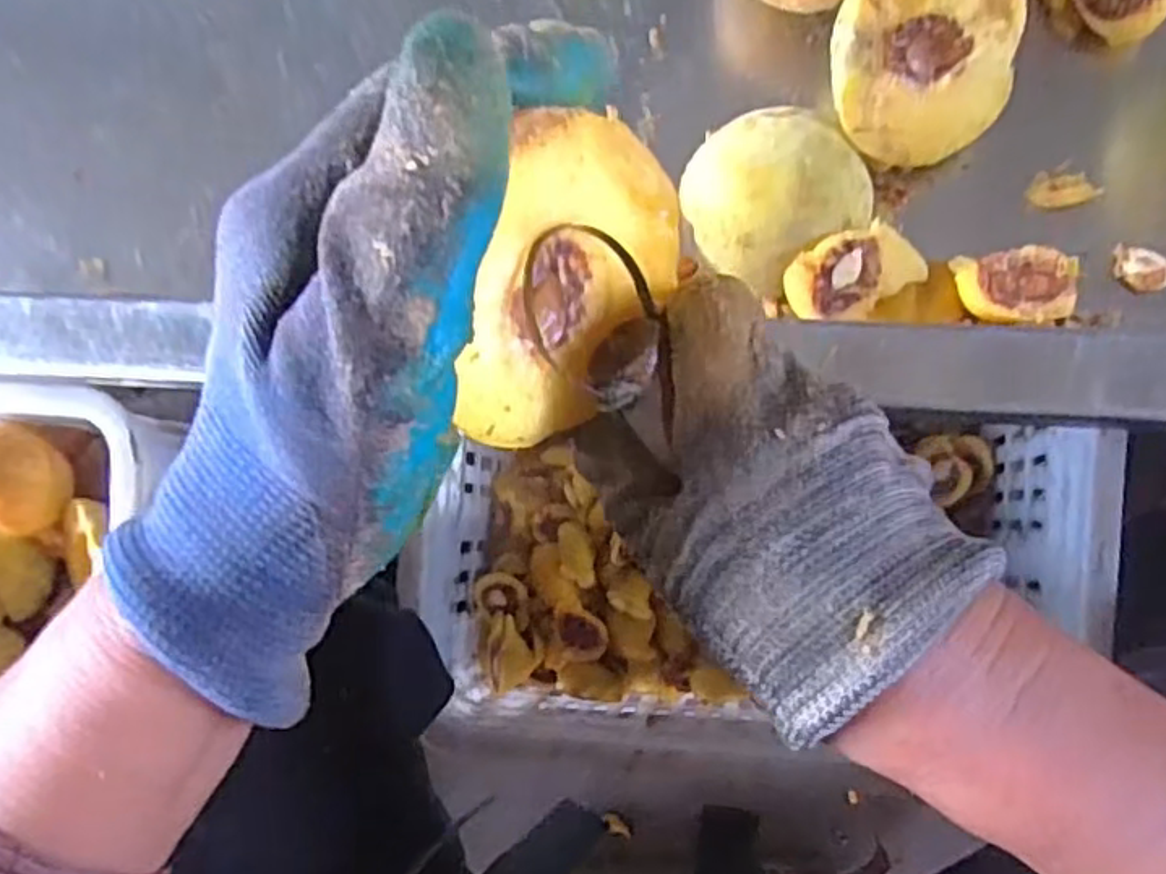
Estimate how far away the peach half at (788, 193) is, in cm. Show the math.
Endpoints: (699, 254), (843, 137)
True span: about 6.4 cm
Span in pixels = sqrt((843 - 699)^2 + (254 - 137)^2) = 186 px
Focal length: about 910 px
Depth = focal length * true span / span in pixels = 910 * 6.4 / 186 = 31.3 cm
